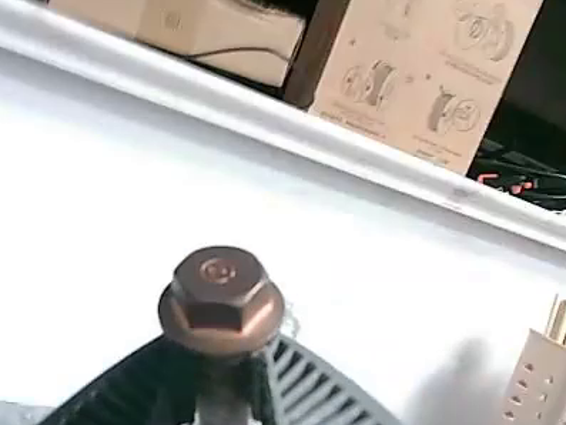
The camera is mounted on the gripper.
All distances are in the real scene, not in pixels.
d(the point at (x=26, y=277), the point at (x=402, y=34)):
0.364 metres
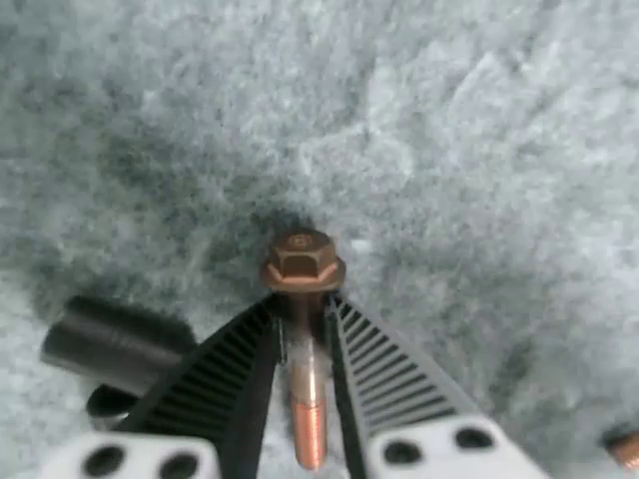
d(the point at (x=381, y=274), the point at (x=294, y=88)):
0.049 metres
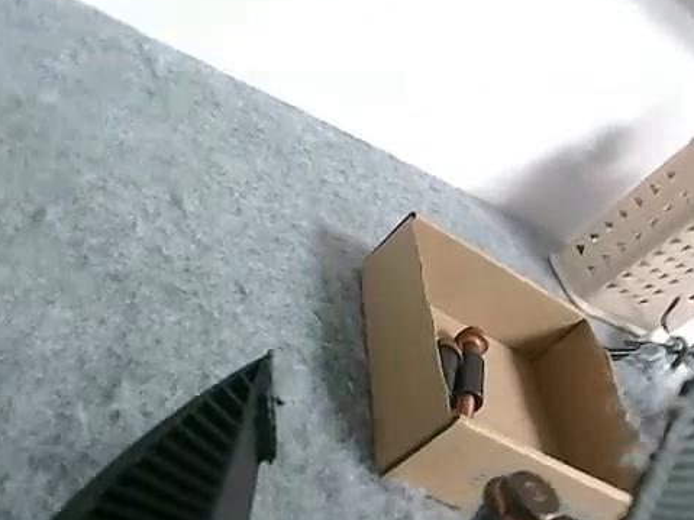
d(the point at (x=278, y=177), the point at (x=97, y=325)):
0.191 metres
